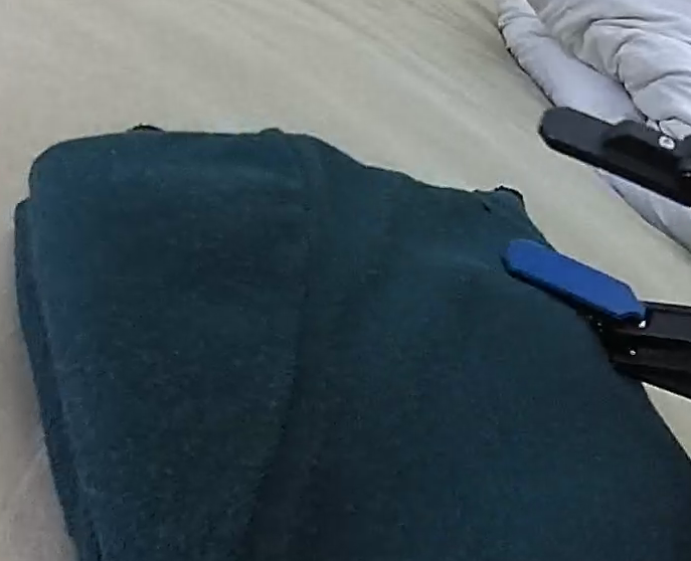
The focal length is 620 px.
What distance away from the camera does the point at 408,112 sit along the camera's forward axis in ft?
1.310

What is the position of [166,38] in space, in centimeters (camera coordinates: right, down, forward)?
(-9.5, -13.1, 30.2)

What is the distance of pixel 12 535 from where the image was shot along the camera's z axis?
10.8 centimetres

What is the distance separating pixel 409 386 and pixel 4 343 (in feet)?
0.335

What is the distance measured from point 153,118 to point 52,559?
18.0 cm

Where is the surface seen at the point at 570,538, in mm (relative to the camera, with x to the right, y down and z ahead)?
(54, 61, 132)

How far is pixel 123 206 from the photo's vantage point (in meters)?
0.146

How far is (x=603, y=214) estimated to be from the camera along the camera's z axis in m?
0.502

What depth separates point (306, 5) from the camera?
18.47 inches

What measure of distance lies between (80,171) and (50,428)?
6.8cm

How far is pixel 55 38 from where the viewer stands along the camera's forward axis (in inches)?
9.87

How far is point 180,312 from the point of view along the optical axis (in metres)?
0.133

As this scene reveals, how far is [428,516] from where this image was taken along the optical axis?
0.124m

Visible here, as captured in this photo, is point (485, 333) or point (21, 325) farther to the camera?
point (485, 333)

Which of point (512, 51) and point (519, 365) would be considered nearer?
point (519, 365)

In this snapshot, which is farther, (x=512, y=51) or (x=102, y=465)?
(x=512, y=51)

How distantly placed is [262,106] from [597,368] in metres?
0.199

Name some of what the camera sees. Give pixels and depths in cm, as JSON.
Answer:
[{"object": "white duvet", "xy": [657, 28], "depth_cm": 59.3}, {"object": "folded garment", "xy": [255, 381], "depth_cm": 12.8}]
